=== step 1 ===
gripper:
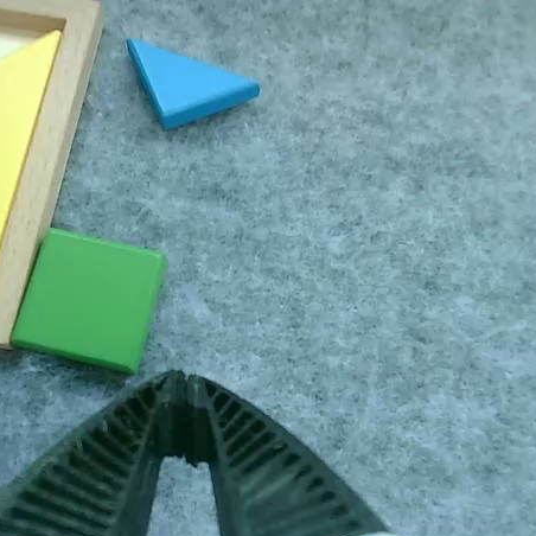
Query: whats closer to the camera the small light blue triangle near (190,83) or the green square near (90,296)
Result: the green square
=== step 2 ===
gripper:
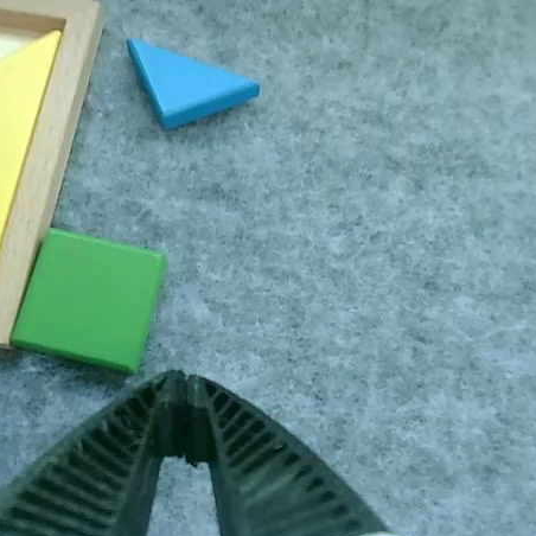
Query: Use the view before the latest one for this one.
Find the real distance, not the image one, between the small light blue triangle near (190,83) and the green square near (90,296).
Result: around 8cm
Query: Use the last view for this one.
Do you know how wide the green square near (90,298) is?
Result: around 4cm
